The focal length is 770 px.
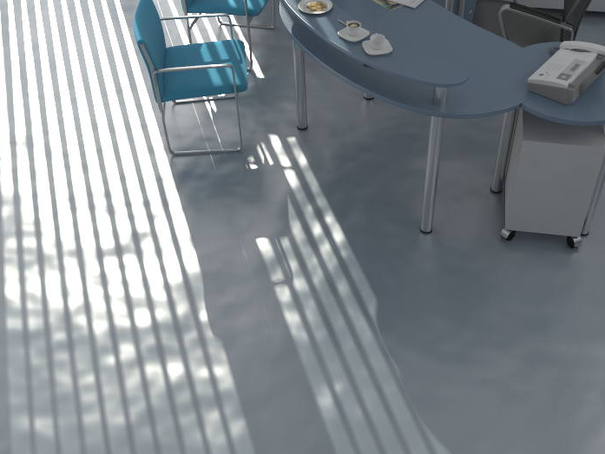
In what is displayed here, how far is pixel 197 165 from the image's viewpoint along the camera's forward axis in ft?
13.7

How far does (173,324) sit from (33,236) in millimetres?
942

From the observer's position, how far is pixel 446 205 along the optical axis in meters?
3.88

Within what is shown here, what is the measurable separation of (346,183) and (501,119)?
105cm

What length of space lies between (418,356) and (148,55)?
6.42ft

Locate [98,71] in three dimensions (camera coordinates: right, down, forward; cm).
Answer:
(-127, -97, 488)

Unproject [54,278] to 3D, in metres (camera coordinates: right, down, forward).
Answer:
(-1.15, 0.24, 3.62)

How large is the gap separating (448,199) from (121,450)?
6.50ft

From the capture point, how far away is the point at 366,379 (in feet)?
10.3

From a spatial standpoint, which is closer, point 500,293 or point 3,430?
point 3,430

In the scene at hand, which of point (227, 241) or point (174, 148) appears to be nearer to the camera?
point (227, 241)

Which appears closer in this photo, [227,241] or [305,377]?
[305,377]

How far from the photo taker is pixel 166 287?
355 centimetres

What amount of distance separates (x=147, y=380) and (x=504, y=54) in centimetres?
213

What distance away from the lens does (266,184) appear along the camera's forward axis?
404cm

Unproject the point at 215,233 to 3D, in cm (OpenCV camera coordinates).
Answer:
(-42, 3, 379)

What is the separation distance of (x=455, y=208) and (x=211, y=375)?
150 cm

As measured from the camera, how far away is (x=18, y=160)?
426 centimetres

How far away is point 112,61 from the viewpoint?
4960 millimetres

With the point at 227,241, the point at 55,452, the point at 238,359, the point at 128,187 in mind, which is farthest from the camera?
the point at 128,187

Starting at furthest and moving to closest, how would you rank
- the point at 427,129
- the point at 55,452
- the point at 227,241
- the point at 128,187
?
the point at 427,129 > the point at 128,187 > the point at 227,241 > the point at 55,452

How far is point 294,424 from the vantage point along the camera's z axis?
301 cm

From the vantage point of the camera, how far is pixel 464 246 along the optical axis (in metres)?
3.66
